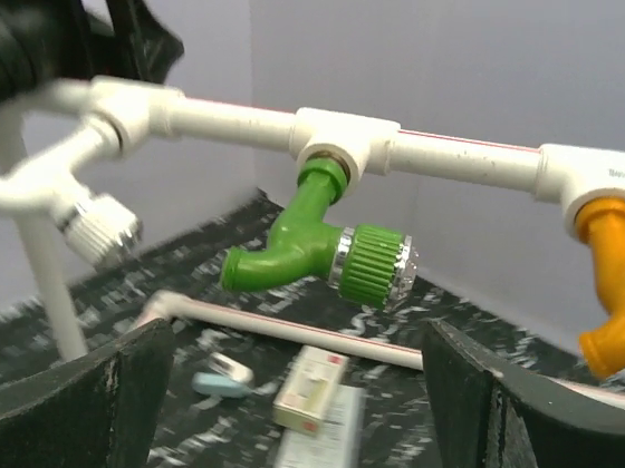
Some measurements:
Input: Determine if the end effector, advanced 0.1 m along its pointing direction, would still be short of the small box at x=305, y=398. Return a boolean.
Output: True
Input: What is the remaining forward travel for the fingers to reach the ribbed green knob at x=374, y=256? Use a full sentence.
Output: The forward distance from the fingertips along the tool axis to the ribbed green knob at x=374, y=256 is 0.060 m.
Input: How far must I translate sideways so my jaws align with the ribbed green knob at x=374, y=256? Use a full sentence.
Output: Compared with the fingertips, the ribbed green knob at x=374, y=256 sits off to the side by 0.032 m right.
